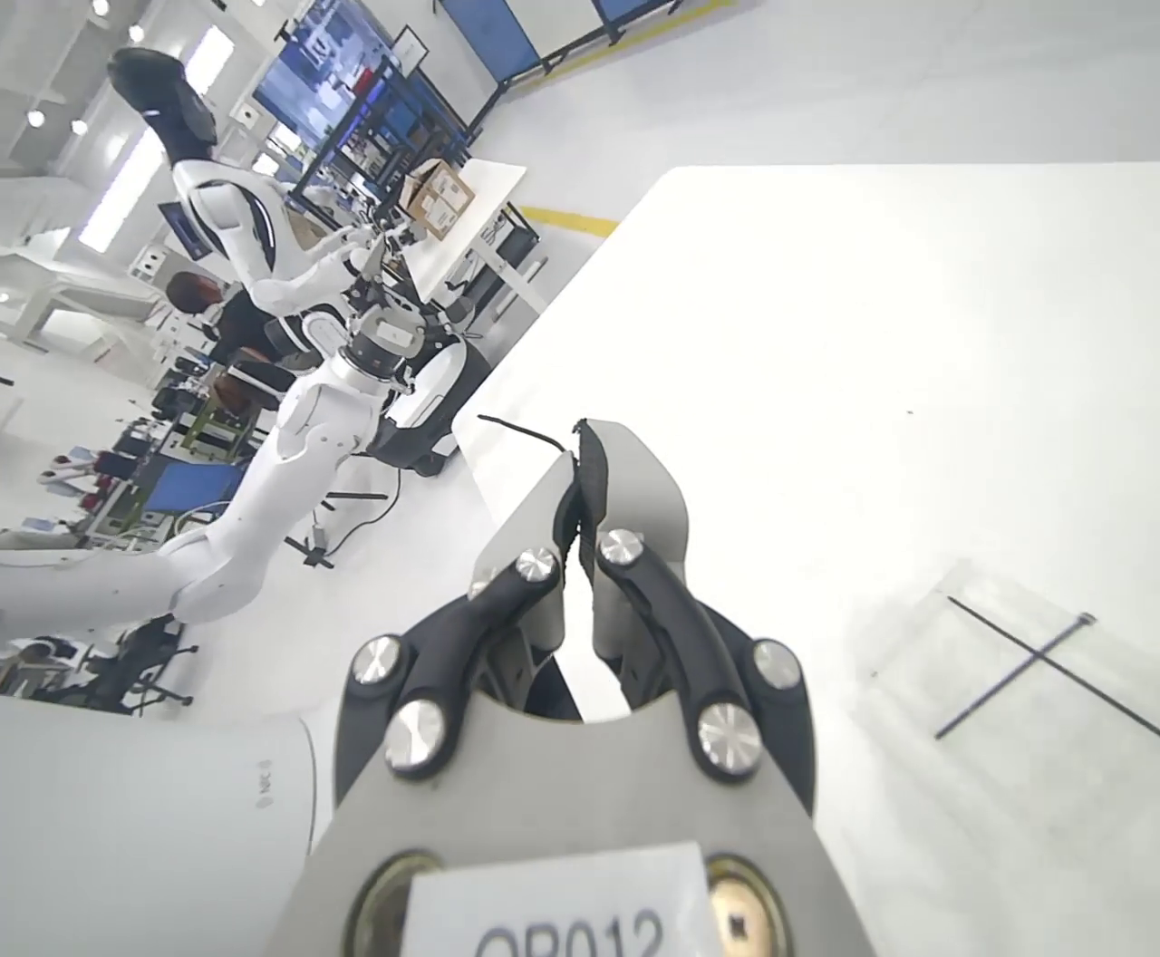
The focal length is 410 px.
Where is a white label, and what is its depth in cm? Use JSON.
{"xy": [642, 902], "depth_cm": 4.4}
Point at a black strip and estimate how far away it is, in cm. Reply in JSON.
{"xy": [956, 603], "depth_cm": 24.6}
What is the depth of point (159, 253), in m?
3.797
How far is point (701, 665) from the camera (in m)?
0.065
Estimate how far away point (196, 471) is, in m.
2.190
